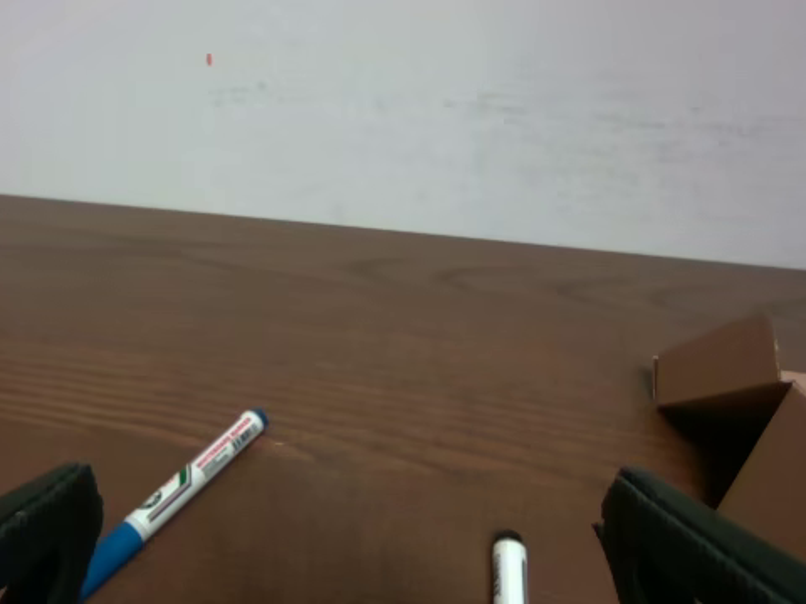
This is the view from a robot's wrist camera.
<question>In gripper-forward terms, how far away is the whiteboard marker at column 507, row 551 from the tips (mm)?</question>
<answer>110</answer>
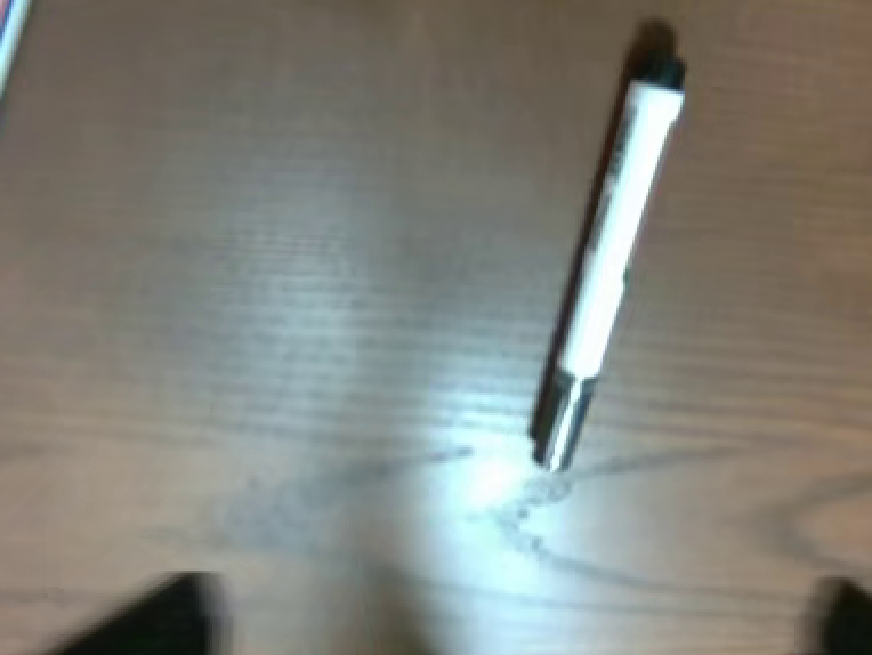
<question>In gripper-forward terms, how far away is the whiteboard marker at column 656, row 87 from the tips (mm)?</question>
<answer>147</answer>
